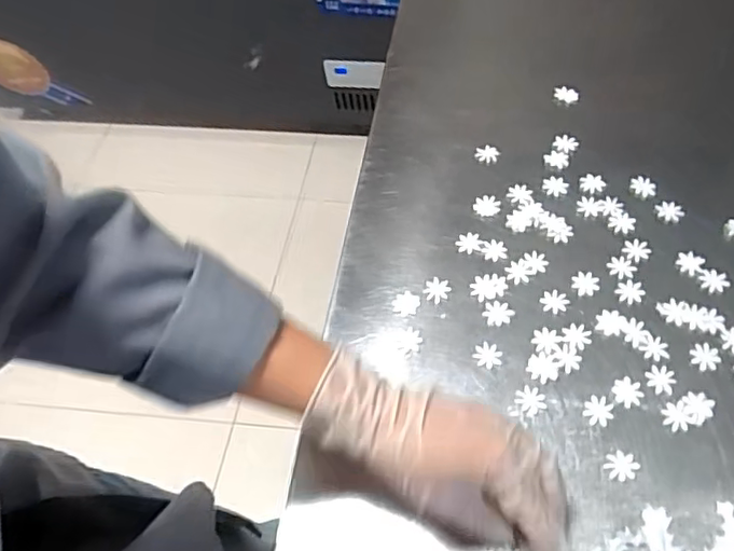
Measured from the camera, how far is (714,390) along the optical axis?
0.423 m

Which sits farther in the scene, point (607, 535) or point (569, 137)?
point (569, 137)

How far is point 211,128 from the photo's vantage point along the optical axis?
1.715 meters

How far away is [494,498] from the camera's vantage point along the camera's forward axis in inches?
13.76

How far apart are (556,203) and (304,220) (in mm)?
1125

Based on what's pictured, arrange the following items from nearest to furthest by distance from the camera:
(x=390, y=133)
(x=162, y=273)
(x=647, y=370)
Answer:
1. (x=162, y=273)
2. (x=647, y=370)
3. (x=390, y=133)

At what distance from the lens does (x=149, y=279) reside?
321 millimetres

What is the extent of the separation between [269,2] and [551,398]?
1.201 m

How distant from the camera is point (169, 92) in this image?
1646 millimetres

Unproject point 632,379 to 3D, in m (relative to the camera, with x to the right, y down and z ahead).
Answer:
(0.191, 0.074, 0.436)

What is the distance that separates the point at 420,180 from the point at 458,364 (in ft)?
0.617

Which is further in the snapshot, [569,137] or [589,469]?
[569,137]

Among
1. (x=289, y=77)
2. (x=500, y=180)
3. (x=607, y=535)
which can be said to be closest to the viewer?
(x=607, y=535)

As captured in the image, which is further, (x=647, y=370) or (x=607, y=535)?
(x=647, y=370)

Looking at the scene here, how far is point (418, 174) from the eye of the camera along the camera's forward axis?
579 millimetres

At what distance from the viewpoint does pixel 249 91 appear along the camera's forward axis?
5.258 feet

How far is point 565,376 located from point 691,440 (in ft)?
0.308

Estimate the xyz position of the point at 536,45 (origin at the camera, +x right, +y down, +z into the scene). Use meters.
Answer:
(0.244, -0.330, 0.895)

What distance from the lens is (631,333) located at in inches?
17.93

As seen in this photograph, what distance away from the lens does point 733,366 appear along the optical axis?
1.416 feet

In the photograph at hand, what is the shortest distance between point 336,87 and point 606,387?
1.247 metres

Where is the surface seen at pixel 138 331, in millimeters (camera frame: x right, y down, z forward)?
(-108, 27, 317)

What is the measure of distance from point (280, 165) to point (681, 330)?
52.54 inches
